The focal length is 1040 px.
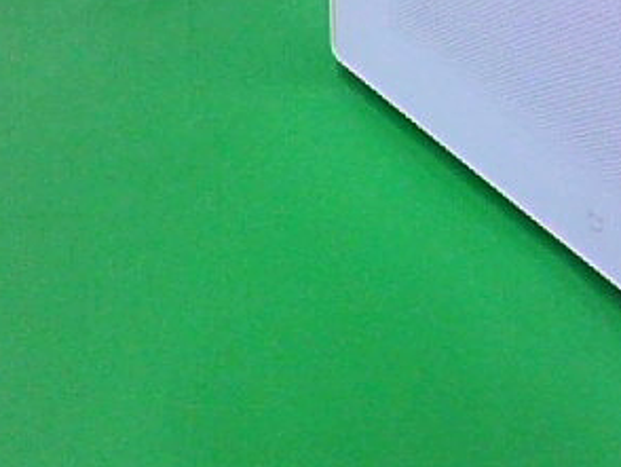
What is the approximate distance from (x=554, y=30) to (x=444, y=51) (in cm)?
7.4

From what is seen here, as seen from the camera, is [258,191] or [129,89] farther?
[129,89]

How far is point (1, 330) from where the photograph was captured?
0.453 m

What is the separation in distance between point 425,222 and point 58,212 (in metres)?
0.173

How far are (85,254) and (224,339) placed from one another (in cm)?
8.1

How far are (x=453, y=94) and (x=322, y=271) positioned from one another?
0.099 meters

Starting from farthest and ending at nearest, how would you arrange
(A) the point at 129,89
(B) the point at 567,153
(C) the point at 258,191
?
1. (A) the point at 129,89
2. (C) the point at 258,191
3. (B) the point at 567,153

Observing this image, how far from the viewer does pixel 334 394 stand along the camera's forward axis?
0.427m

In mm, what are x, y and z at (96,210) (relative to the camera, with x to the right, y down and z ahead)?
(-101, -11, 493)

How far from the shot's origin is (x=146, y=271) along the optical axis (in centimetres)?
46.9

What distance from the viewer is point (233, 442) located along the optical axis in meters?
0.416

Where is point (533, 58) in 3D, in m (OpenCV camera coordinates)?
(0.088, -0.069, 0.407)

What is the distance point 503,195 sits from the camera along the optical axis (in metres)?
0.476

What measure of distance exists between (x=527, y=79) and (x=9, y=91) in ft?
0.909

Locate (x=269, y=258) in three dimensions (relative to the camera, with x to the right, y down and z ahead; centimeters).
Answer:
(-1.9, 1.1, 47.1)

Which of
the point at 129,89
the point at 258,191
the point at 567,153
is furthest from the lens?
the point at 129,89

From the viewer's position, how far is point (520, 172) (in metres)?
0.455

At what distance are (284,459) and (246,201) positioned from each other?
13.3cm

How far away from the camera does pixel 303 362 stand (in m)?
0.437

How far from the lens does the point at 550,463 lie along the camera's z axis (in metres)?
0.404

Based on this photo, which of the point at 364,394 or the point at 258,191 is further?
the point at 258,191

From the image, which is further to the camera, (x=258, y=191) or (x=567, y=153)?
(x=258, y=191)

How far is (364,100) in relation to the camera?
532 millimetres
